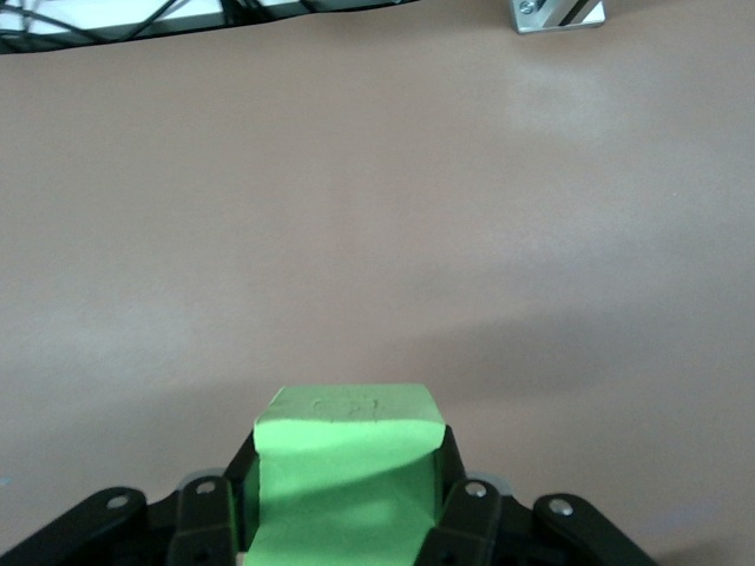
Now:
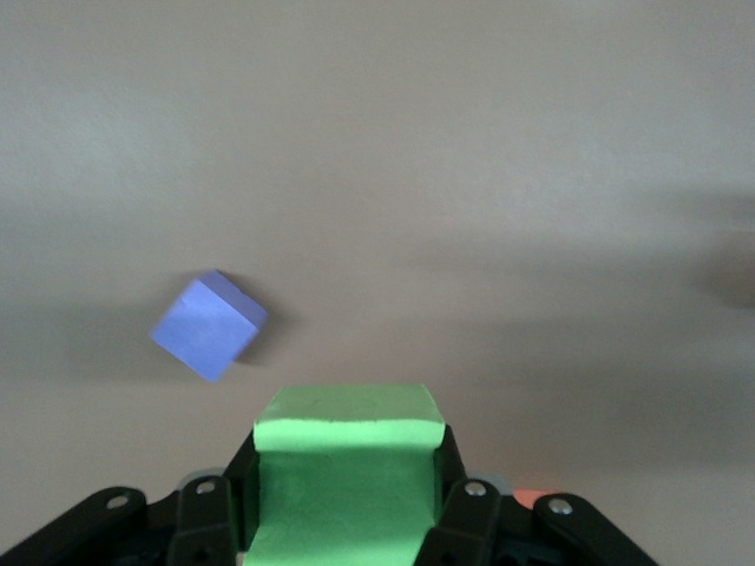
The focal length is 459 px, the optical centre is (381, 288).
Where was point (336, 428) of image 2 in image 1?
moved
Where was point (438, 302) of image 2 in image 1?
[550, 462]
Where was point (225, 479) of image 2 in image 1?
on the gripper
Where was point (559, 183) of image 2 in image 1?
[635, 302]
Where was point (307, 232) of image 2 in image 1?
hidden
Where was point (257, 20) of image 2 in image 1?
[297, 243]
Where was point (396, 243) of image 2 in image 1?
[489, 414]
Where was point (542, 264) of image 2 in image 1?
[645, 389]
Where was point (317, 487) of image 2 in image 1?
moved
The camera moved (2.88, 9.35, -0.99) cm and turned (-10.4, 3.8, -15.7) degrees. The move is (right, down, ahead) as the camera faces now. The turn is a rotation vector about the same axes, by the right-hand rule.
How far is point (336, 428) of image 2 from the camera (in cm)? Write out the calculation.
Same point in image 1: it moved, so can't triangulate
Depth by eye ≈ 13.1 cm
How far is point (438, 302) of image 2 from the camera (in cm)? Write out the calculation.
Same point in image 1: (550, 462)
Lens distortion: small
Corrected for the turn = (550, 462) rotated by (10.4, -3.8, 15.7) degrees = (470, 402)
Shift in y = 402 - 302 = 100 px
Pixels from centre = 402 - 288 = 114 px
Depth = (focal length * move down - pixels from centre * move ahead) / shift = (459 * 9.35 - 114 * (-0.99)) / 100 = (4291.65 - (-112.86)) / 100 = 4404.51 / 100 = 44.0 cm
